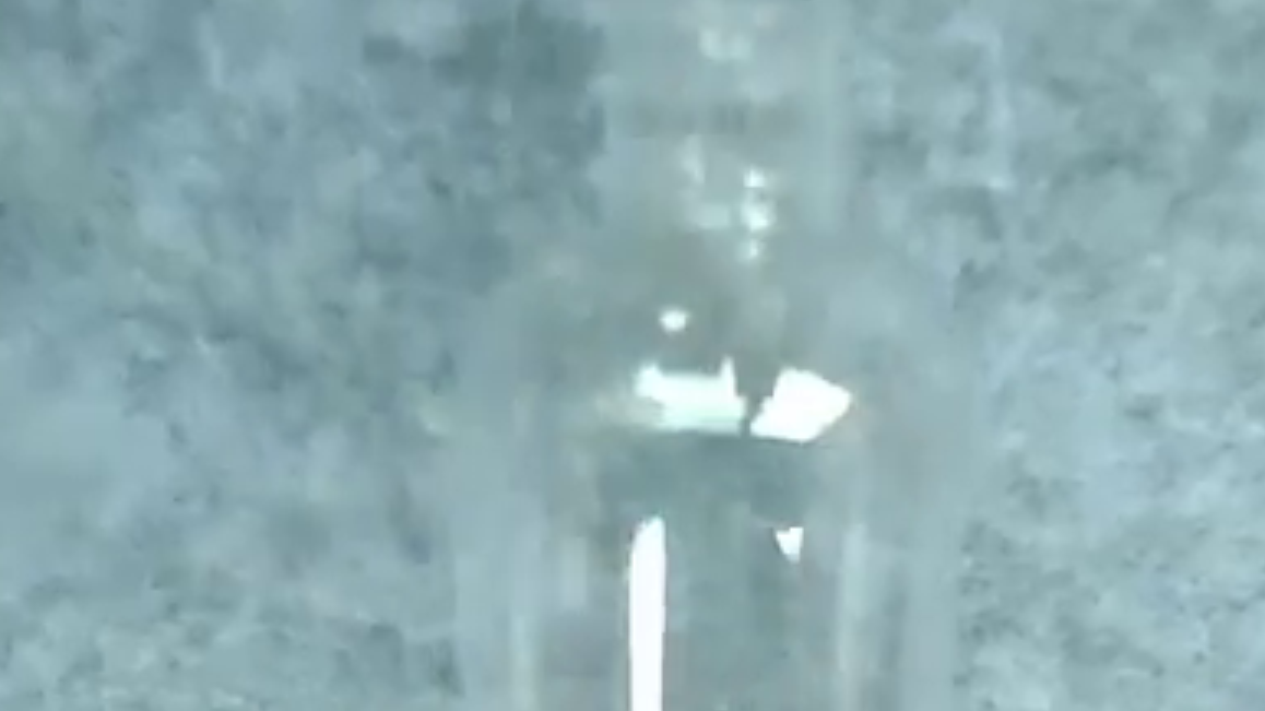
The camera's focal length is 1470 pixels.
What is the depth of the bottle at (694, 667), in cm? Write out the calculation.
True size ≈ 4.9 cm
Edge pixels: (460, 659), (948, 677)
Size in the image = √((948 − 460)² + (677 − 659)²) = 488 px
Distance from the camera = focal length × true size ÷ size in the image = 1470 × 4.9 ÷ 488 = 14.8 cm
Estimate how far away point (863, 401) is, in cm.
13.7
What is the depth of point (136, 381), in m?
0.14
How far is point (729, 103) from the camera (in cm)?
12.6
